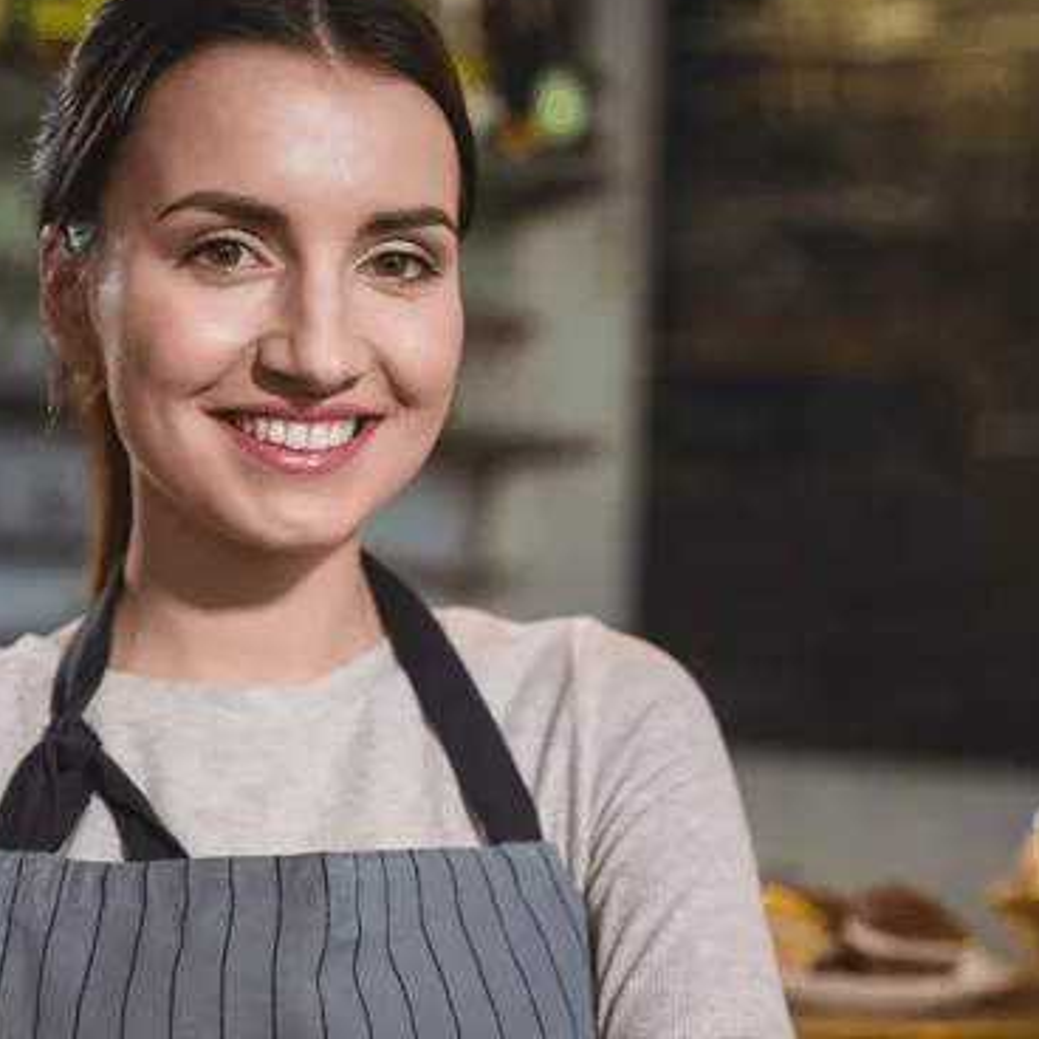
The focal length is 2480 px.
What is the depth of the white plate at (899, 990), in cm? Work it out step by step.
Edges: (791, 1004), (1014, 968)
Physical size ≈ 17.4 cm
Size in pixels = √((1014 - 791)² + (1004 - 968)²) = 226 px
Depth = focal length × physical size / size in pixels = 2480 × 17.4 / 226 = 190.9 cm
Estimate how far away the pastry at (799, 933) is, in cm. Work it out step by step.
Edges: (781, 884), (804, 973)
Physical size ≈ 7.2 cm
Size in pixels = √((804 - 781)² + (973 - 884)²) = 92 px
Depth = focal length × physical size / size in pixels = 2480 × 7.2 / 92 = 194.1 cm
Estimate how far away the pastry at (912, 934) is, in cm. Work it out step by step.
Edges: (840, 933), (968, 933)
Physical size ≈ 10.4 cm
Size in pixels = 968 - 840 = 128 px
Depth = focal length × physical size / size in pixels = 2480 × 10.4 / 128 = 201.5 cm
